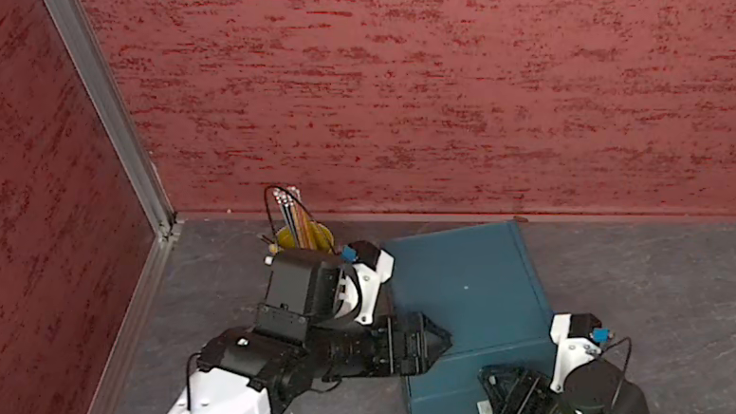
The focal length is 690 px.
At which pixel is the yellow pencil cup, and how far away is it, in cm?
(314, 236), 106.7 cm
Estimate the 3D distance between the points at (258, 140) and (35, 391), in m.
0.500
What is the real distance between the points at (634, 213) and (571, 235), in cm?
13.9
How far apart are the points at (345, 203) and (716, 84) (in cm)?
65.5
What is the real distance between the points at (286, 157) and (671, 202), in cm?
69.1
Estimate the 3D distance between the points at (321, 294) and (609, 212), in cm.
75.9
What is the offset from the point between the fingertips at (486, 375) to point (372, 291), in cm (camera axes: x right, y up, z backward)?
-12.5, 10.0, 6.9
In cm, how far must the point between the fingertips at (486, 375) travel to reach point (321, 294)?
24.9
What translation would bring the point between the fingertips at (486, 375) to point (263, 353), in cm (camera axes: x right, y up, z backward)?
-19.7, 4.9, 22.5
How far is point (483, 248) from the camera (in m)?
0.898
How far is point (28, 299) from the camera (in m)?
0.888
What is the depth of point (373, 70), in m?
1.034
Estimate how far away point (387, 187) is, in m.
1.224
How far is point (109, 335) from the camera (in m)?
1.112
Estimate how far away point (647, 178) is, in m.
1.206
